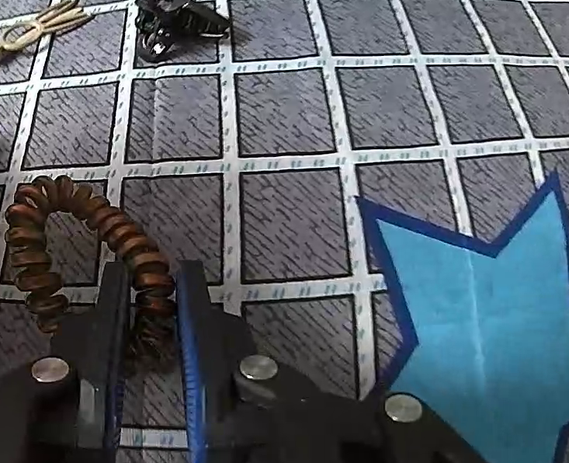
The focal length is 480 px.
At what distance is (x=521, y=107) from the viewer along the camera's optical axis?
17.7 centimetres

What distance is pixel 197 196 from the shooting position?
152mm

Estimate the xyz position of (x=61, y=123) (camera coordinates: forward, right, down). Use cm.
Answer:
(16.0, -8.2, -3.9)

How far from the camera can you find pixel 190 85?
0.554 ft

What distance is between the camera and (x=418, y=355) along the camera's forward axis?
0.457 ft

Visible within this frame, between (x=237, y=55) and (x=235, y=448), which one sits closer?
(x=235, y=448)

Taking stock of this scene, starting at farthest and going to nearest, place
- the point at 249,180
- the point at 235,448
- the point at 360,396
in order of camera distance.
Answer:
the point at 249,180 → the point at 360,396 → the point at 235,448

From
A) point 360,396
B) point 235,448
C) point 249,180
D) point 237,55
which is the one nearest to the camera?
point 235,448

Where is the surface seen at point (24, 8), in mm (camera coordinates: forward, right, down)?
(182, -119, -105)

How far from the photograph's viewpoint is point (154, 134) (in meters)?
0.161

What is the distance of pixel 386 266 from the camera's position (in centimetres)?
14.9

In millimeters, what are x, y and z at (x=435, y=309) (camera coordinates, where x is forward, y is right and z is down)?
(145, 48, 25)

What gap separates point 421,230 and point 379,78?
0.062 meters

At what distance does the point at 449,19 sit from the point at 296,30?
73mm

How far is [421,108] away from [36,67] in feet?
0.512

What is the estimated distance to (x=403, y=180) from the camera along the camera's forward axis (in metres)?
0.160

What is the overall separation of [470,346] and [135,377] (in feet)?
0.335

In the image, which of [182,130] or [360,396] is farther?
[182,130]

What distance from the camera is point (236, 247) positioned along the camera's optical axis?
0.147 meters

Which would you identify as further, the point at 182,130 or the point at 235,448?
the point at 182,130

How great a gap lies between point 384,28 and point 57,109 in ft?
0.456

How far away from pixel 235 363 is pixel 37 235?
0.067 m

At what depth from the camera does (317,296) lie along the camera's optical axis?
0.144 meters
